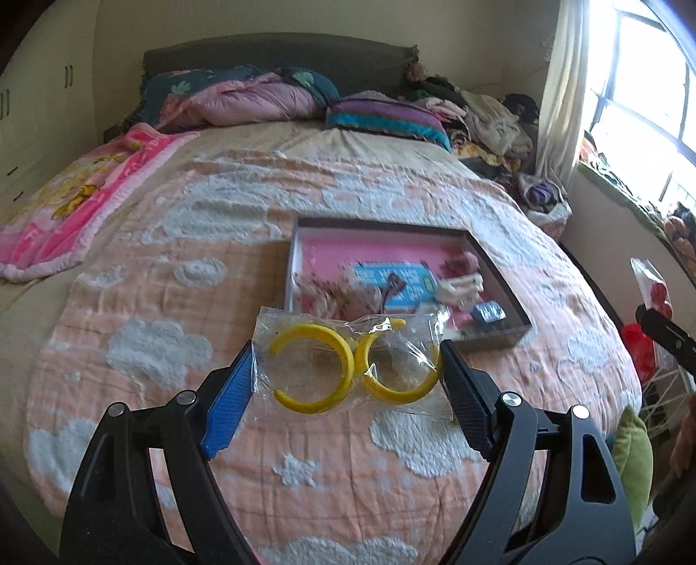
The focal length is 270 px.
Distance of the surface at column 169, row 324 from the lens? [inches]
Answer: Roughly 10.2in from the viewpoint.
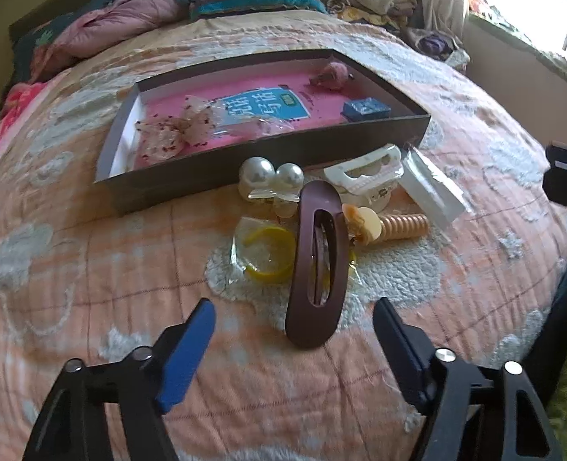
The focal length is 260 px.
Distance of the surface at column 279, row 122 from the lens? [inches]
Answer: Roughly 8.3in from the viewpoint.
